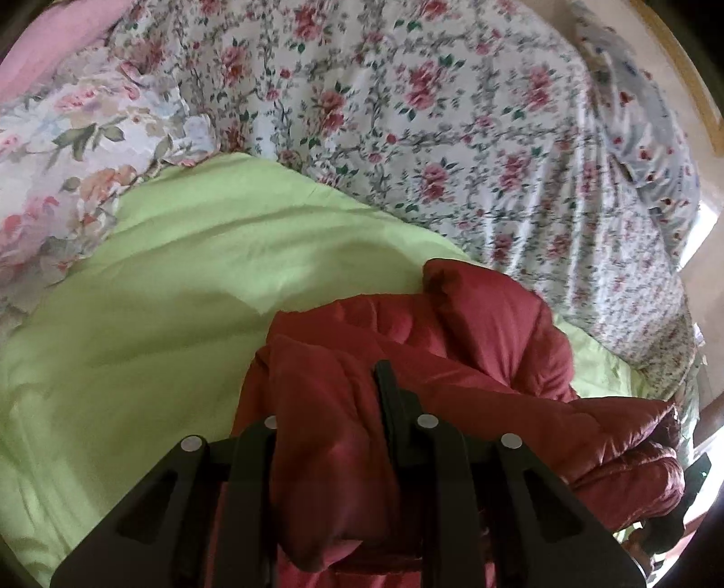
### Is the rose-print cover at (429, 126) nearer the camera than the light green bedsheet at (181, 293), or is it the reverse?
The light green bedsheet

### Which is farther from the spot the photo was taken from, the surface at (505, 223) or the surface at (260, 228)?
The surface at (505, 223)

### What's the camera-distance offset of the surface at (456, 177) beyond the dark red puffer jacket at (475, 335)?
~5.6 cm

### How far from the camera would you say the surface at (526, 258) is?
~34.7 cm

### Is it the surface at (234, 95) or the surface at (472, 226) that's closer to the camera?
The surface at (234, 95)

### Compute the depth of the surface at (178, 172) in camera coordinates.
~25.4 cm

### distance the light green bedsheet at (181, 293) and the surface at (234, 95)
~23.5 cm

### Could you work out the distance between the dark red puffer jacket at (475, 335) and the surface at (260, 228)?
~22.6 cm

